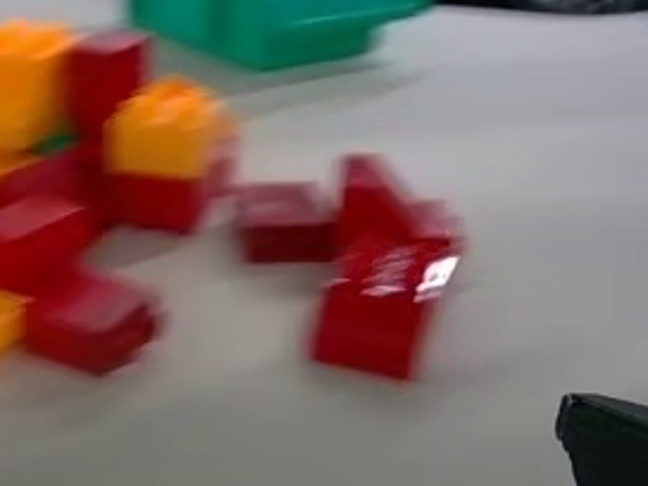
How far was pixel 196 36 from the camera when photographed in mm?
604

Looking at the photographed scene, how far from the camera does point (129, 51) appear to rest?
34.6 centimetres

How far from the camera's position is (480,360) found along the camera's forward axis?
297mm

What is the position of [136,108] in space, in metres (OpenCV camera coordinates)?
(-0.067, -0.048, 0.340)

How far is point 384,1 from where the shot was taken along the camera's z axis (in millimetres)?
592

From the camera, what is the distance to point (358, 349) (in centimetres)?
26.7

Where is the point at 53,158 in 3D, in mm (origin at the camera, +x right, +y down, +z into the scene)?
(-96, -30, 332)

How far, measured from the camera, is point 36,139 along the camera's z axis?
346 mm

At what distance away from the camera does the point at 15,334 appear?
0.26 m

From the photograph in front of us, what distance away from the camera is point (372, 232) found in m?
0.33

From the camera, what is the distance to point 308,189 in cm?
35.6

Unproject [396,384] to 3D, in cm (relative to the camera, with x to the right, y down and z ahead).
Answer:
(2.1, 4.2, 28.3)
